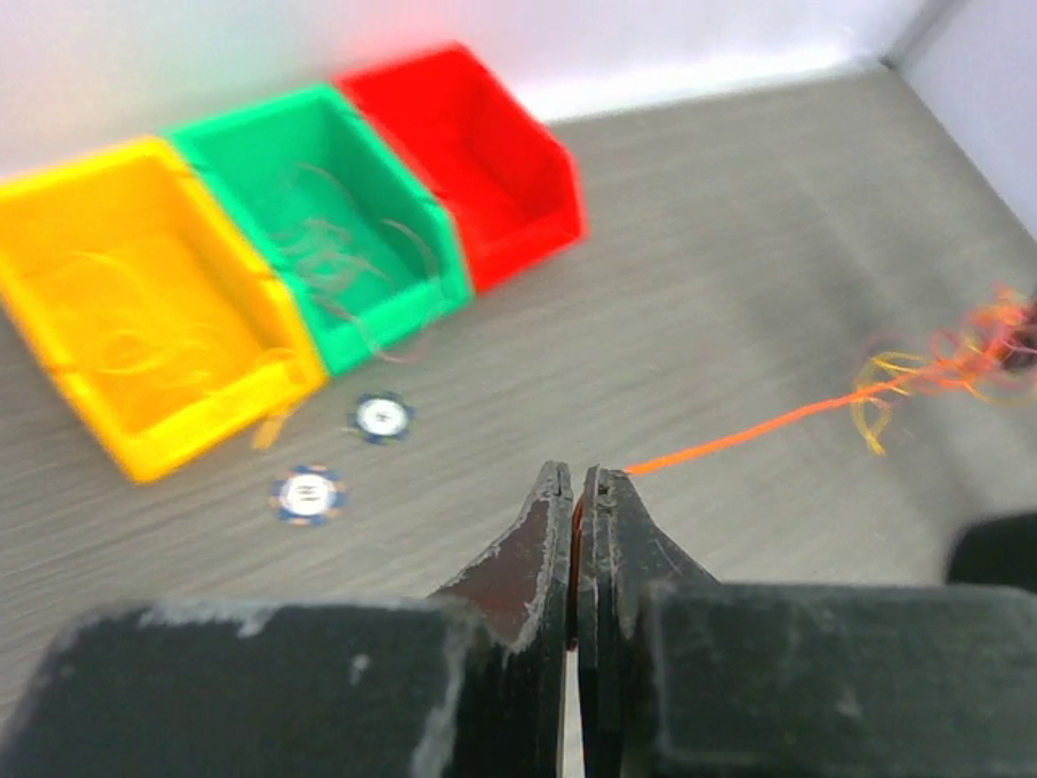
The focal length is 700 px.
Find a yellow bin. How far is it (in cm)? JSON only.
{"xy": [148, 307], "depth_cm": 45.9}
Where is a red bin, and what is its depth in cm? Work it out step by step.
Position in the image: (477, 149)
Endpoints: (410, 58), (545, 256)
Size in the image = √((545 - 410)² + (256 - 58)²) = 240 px
Actual size ≈ 18.9 cm
Depth = focal length × actual size / size in the image = 700 × 18.9 / 240 = 55.1 cm
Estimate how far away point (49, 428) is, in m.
0.418
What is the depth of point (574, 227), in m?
0.575
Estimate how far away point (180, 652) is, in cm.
3.2
